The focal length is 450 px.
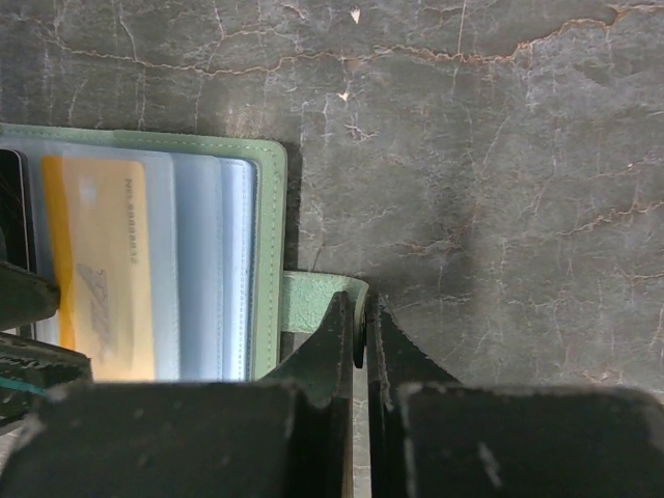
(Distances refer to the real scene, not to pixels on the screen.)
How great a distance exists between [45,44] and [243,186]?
3.19 inches

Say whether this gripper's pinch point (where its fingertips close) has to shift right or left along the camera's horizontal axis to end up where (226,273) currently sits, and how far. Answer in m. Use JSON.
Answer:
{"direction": "left", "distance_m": 0.046}

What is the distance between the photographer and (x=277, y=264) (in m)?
0.153

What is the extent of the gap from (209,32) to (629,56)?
0.423 ft

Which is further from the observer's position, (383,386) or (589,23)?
(589,23)

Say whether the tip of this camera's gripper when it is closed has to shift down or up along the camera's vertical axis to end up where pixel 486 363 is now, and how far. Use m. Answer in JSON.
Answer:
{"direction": "down", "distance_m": 0.022}

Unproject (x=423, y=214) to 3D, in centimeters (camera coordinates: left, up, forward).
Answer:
(-3.0, 1.1, 14.5)

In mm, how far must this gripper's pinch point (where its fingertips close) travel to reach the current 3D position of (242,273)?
42

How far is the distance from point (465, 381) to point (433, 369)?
7.9cm

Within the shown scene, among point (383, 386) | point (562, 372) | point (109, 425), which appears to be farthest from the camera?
point (562, 372)

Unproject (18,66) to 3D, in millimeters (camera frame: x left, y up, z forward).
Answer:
(104, 61, 158)

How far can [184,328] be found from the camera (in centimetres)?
16.0

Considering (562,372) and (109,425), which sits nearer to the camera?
(109,425)

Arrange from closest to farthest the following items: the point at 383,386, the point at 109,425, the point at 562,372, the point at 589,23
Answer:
the point at 109,425 < the point at 383,386 < the point at 589,23 < the point at 562,372

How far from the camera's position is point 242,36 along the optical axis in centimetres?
14.4

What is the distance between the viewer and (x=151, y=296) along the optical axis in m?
0.157

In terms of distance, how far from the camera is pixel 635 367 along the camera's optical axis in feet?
0.468

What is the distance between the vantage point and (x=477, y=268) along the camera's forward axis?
0.145 meters

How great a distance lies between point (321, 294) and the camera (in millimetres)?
155

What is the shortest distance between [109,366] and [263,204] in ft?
0.264

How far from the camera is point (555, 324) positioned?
144 mm

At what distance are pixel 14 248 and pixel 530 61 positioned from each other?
18.1 cm

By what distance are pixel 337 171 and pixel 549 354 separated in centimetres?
9.4

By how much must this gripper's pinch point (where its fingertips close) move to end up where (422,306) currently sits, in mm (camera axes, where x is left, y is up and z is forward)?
(-21, -2, 1)

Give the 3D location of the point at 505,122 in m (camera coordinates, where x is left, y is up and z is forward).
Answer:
(-0.054, 0.039, 0.135)

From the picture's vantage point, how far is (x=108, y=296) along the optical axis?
158 millimetres
